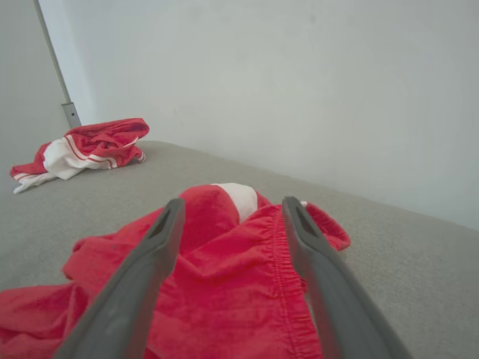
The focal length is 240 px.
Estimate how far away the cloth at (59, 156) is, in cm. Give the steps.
Real size ≈ 25.3 cm
Opposite edges: (11, 169), (144, 135)
Apparent size = √((144 - 11)² + (169 - 135)²) = 137 px
Depth = focal length × real size / apparent size = 240 × 25.3 / 137 = 44.3 cm
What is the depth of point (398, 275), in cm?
23.2
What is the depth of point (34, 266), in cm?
26.7
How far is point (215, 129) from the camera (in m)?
0.699
